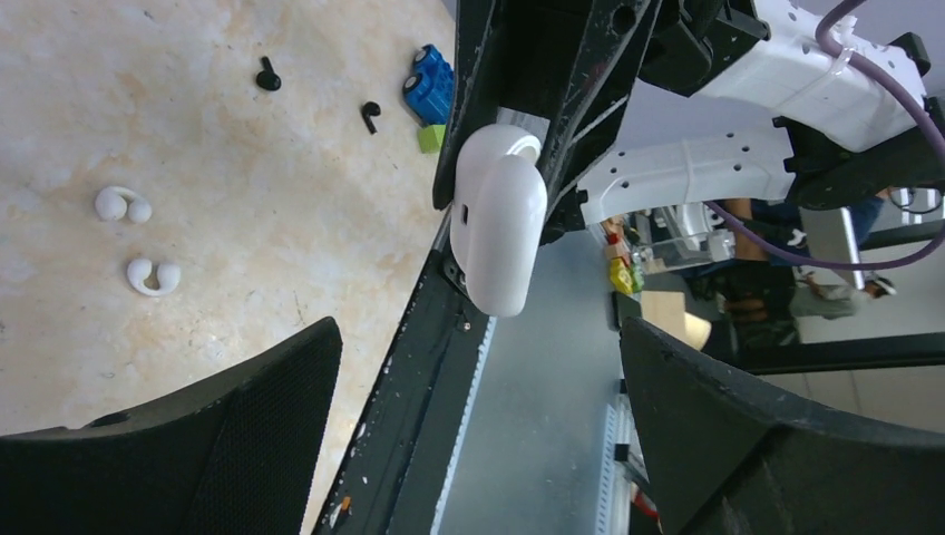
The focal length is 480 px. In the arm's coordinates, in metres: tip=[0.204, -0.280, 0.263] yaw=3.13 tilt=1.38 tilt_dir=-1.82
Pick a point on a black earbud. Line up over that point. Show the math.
Black earbud: pixel (266, 78)
Where the gripper would land: (168, 397)
Offset right in the picture: about 0.007 m
Offset up in the picture: about 0.250 m
Picture right, in the arm's axes = (cos(yaw), sin(yaw)) = (cos(3.13), sin(3.13)) = (-1.000, 0.012)
Picture up, in the arm's axes = (-sin(yaw), cos(yaw)) = (-0.012, -1.000)
Move = offset right * picture right + offset up * picture up = 0.007 * (-1.000, 0.012) + 0.250 * (-0.012, -1.000) = (-0.010, -0.250) m
New position = tip + move = (0.204, -0.280) + (-0.010, -0.250) = (0.194, -0.530) m
Length of the move = sqrt((-0.010)^2 + (-0.250)^2) = 0.250 m
Lined up before the move (within 0.02 m)? 0.250 >= 0.02, so no
